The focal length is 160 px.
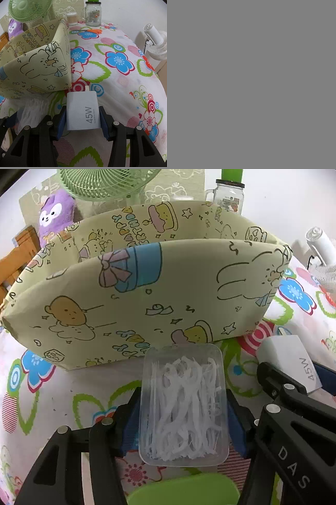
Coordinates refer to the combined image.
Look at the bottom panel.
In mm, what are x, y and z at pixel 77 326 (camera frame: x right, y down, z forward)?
(-53, -7, 83)

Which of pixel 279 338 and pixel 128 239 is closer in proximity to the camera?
pixel 279 338

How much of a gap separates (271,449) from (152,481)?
3.73 inches

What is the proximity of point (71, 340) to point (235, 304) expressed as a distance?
11.1cm

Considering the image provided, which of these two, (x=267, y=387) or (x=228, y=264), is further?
(x=267, y=387)

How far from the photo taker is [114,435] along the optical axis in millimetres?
67

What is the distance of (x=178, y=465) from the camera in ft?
0.259

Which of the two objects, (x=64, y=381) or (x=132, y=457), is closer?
(x=132, y=457)

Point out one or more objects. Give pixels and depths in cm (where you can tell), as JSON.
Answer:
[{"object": "pale yellow cartoon-print fabric bin", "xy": [139, 293], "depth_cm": 7.4}, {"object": "purple plush", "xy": [56, 212]}, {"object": "green fan", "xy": [108, 182]}, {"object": "green lid", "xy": [183, 489]}]

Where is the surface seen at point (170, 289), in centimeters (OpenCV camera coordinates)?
(0.1, -2.4, 7.6)

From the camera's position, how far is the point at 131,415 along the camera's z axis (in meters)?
0.083

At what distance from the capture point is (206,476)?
0.257 ft

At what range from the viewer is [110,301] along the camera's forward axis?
7.4 cm

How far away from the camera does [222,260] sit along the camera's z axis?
65mm

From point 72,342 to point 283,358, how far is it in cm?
15.6

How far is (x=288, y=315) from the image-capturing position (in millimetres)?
156

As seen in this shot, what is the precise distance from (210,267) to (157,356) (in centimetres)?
8.1

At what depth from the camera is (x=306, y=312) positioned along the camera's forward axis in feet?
0.519
